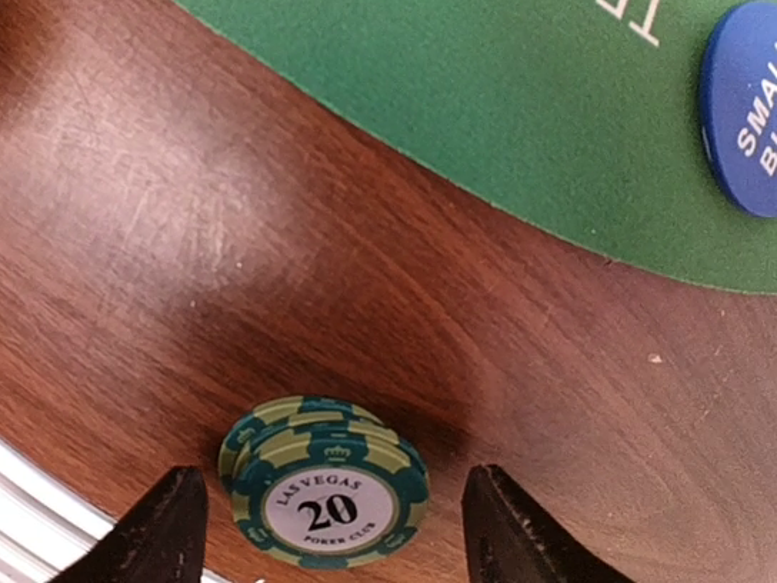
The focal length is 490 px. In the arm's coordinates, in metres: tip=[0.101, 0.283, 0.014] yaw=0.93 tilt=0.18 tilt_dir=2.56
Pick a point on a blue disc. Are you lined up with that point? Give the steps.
Blue disc: pixel (742, 112)
Going straight down, the gripper lands at: (334, 496)
Error right in the picture ≈ 0.085 m
Error up in the picture ≈ 0.081 m
Picture right, in the arm's axes = (cos(yaw), sin(yaw)) = (cos(0.93), sin(0.93)) = (0.598, 0.802)
Picture up, in the arm's axes = (-sin(yaw), cos(yaw)) = (-0.802, 0.598)
Move = error right × picture right + error up × picture up = 0.085 × (0.598, 0.802) + 0.081 × (-0.802, 0.598) = (-0.014, 0.117) m
New position = tip + move = (0.101, 0.283) + (-0.014, 0.117) = (0.087, 0.400) m
Length of the move = √((-0.014)² + 0.117²) = 0.118 m
Lined up (within 0.02 m)? 0.118 ≥ 0.02, so no
